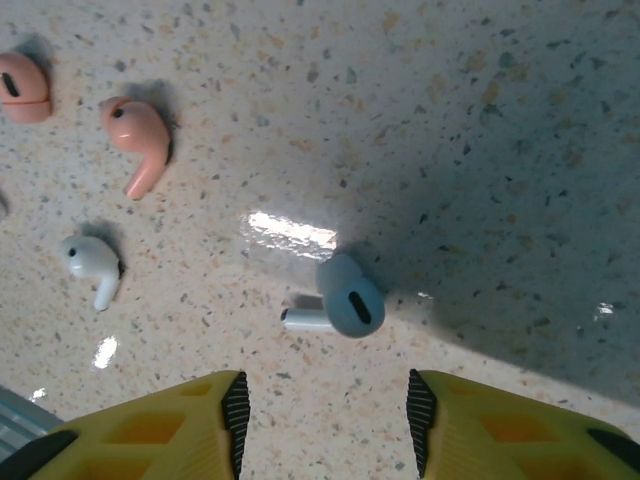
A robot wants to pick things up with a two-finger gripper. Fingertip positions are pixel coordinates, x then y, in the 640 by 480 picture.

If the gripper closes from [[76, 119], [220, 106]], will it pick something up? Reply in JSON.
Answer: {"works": true}

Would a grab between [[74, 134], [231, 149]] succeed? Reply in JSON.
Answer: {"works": true}

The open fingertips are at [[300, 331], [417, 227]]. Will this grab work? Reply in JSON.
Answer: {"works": true}

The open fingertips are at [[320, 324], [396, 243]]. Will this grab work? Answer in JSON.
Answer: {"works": true}

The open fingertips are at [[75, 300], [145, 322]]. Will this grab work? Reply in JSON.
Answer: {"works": false, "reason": "slips"}

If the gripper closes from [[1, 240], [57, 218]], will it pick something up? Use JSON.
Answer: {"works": false, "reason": "misses"}

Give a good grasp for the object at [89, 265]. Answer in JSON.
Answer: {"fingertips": [[45, 233], [152, 275]]}

